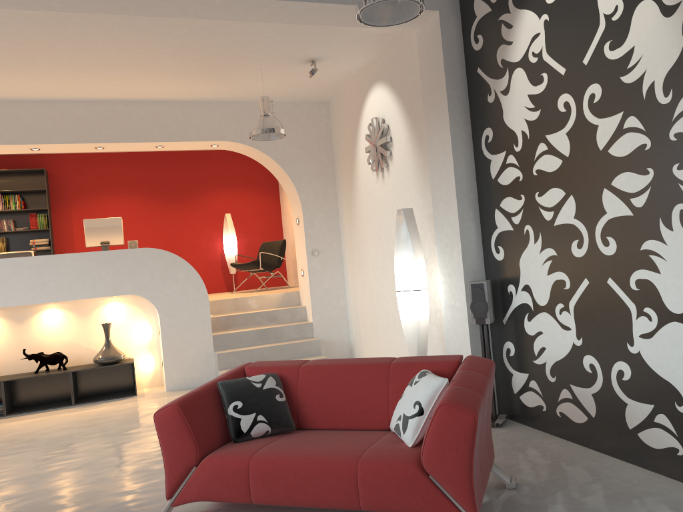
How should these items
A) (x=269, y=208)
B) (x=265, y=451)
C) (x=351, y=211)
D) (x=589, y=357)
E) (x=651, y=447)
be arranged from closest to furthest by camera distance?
(x=265, y=451) < (x=651, y=447) < (x=589, y=357) < (x=351, y=211) < (x=269, y=208)

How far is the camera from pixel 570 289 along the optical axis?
3.90m

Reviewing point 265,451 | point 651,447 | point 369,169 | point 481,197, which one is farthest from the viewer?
point 369,169

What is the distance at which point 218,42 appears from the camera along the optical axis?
5.51m

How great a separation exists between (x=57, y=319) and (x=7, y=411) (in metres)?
1.14

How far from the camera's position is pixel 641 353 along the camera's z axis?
3.40 metres

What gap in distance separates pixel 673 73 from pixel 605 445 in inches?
88.2

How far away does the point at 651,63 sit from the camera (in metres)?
3.17

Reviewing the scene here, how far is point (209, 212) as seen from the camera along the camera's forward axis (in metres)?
10.3

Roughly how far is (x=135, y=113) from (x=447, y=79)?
4063mm

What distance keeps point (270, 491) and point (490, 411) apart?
52.3 inches

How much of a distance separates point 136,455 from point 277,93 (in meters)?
4.55

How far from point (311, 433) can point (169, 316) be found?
4.10 meters

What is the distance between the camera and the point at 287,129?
25.3ft

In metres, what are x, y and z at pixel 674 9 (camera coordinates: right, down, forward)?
(1.70, -1.26, 3.02)

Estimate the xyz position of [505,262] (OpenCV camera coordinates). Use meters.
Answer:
(1.26, 0.05, 4.53)

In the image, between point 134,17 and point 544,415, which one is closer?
point 544,415

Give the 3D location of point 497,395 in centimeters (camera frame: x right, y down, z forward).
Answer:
(126, 113, 480)

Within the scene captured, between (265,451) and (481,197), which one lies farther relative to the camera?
(481,197)

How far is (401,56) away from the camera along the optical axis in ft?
19.2

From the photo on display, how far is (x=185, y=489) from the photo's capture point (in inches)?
127

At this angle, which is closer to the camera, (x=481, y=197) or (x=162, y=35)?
(x=481, y=197)

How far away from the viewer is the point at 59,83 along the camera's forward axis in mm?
6227
